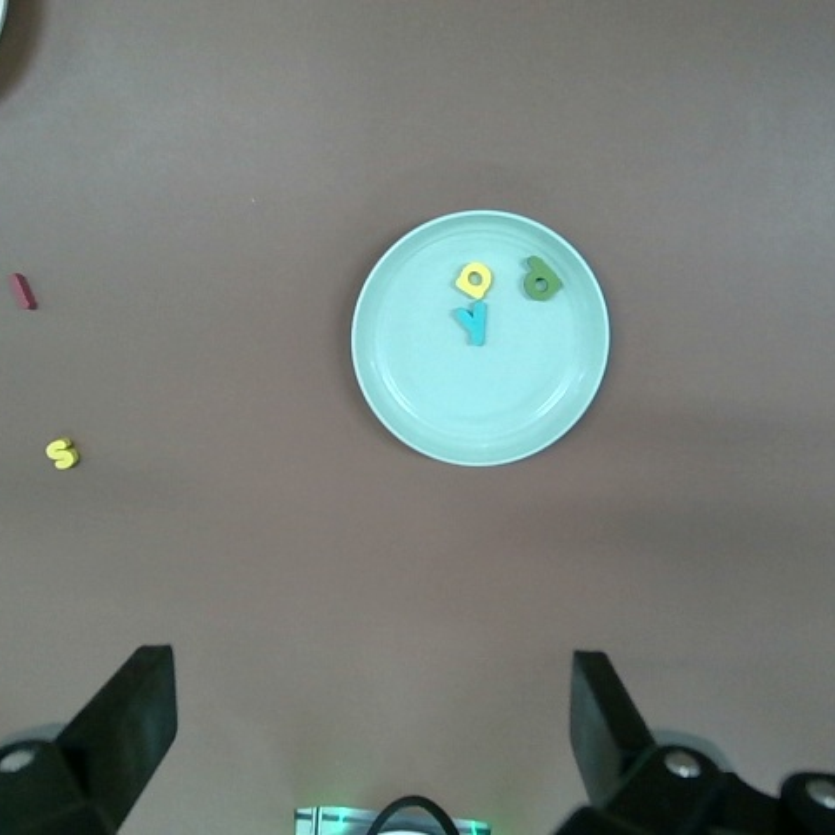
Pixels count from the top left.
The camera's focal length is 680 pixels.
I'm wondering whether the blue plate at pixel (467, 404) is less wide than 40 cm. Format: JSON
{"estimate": true}

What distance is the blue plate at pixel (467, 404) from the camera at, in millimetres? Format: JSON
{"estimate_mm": 555}

